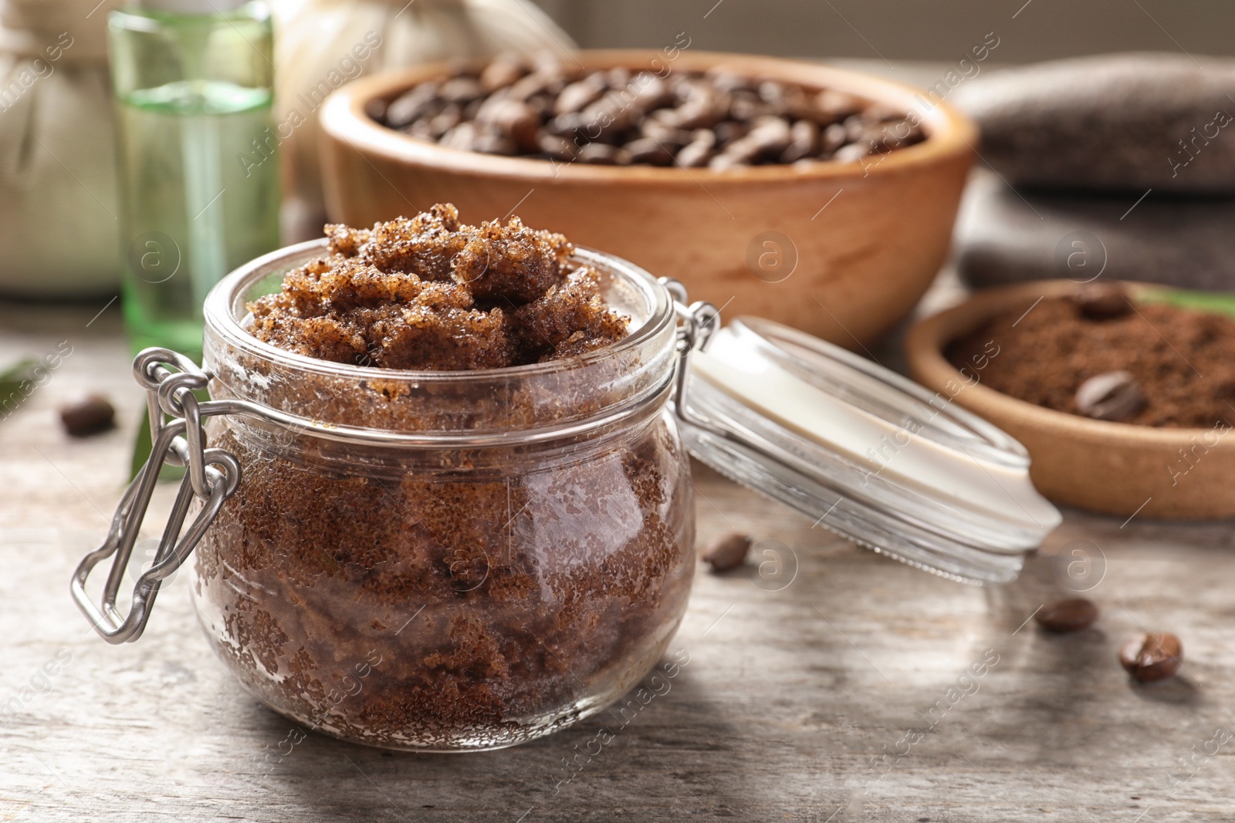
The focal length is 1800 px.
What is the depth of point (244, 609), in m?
0.296
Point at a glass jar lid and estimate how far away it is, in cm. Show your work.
Location: (862, 450)
Edge pixels: (691, 365), (1040, 539)
Apparent size = sqrt((1040 - 691)^2 + (539 - 365)^2) = 390 px
True size ≈ 7.5 cm
Distance = focal length * true size / apparent size = 1800 * 7.5 / 390 = 34.6 cm
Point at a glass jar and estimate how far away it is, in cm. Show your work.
Location: (524, 507)
Edge pixels: (79, 567), (1020, 448)
Apparent size = sqrt((1020 - 79)^2 + (567 - 448)^2) = 948 px
True size ≈ 15.5 cm
Distance = focal length * true size / apparent size = 1800 * 15.5 / 948 = 29.4 cm
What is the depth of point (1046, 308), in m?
0.460
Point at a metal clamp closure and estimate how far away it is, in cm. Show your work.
Location: (224, 470)
Edge pixels: (76, 574), (713, 308)
Apparent size = sqrt((713 - 76)^2 + (574 - 308)^2) = 690 px
True size ≈ 11.3 cm
Distance = focal length * true size / apparent size = 1800 * 11.3 / 690 = 29.5 cm
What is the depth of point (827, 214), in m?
0.426
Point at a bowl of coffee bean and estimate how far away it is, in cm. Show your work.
Location: (677, 172)
Edge pixels: (321, 117), (954, 211)
Apparent size = sqrt((954 - 321)^2 + (211 - 117)^2) = 640 px
True size ≈ 15.8 cm
Distance = focal length * true size / apparent size = 1800 * 15.8 / 640 = 44.4 cm
